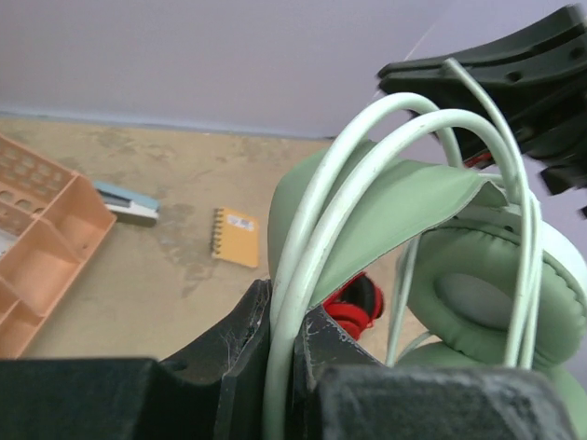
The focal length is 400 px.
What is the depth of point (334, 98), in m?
0.965
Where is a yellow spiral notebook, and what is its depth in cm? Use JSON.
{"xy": [236, 227], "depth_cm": 70.4}
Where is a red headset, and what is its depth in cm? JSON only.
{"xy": [354, 304], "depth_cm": 67.9}
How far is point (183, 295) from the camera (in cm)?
58.7
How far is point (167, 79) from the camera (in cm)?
69.9
